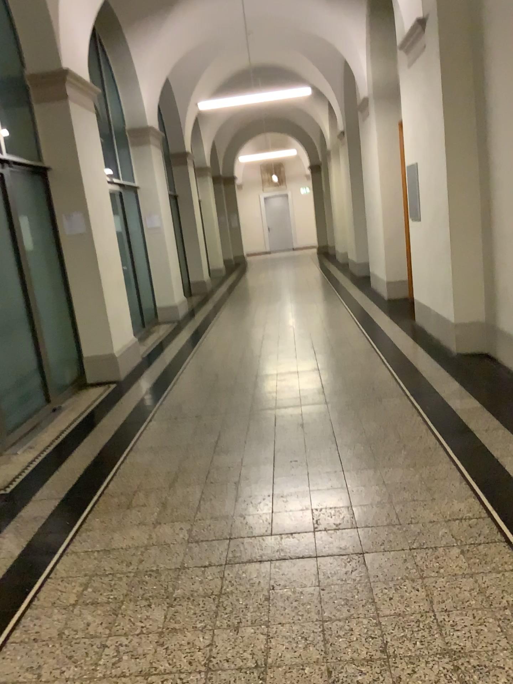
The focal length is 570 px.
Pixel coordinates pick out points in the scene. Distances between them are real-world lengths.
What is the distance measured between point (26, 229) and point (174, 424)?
2.17 metres

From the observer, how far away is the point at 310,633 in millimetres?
2023

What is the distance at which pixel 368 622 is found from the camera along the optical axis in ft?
6.68

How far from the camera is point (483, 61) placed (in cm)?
452

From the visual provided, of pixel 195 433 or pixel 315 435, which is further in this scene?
pixel 195 433

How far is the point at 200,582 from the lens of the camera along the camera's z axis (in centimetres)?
238

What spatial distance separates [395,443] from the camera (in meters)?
3.51

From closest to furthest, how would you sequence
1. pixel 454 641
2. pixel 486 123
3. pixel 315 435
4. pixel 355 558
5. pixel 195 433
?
pixel 454 641, pixel 355 558, pixel 315 435, pixel 195 433, pixel 486 123

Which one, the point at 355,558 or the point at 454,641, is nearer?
the point at 454,641

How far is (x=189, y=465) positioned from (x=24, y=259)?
98.9 inches

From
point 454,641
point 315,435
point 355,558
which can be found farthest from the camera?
point 315,435

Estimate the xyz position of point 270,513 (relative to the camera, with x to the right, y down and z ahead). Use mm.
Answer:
(74, 904, 2881)

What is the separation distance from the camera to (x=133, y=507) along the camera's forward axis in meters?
3.09

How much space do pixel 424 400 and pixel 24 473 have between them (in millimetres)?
2820

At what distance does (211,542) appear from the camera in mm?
2674

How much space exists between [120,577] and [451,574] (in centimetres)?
139

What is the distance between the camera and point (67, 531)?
9.53 feet

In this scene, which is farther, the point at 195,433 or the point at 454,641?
the point at 195,433

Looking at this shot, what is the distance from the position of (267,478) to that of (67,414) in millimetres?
2275

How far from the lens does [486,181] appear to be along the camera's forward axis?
15.8 ft

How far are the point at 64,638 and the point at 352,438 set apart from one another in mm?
2095

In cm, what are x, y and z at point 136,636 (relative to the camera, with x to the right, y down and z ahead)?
(-44, 112, 211)

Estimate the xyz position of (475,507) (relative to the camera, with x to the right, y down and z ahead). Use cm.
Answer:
(103, 81, 267)
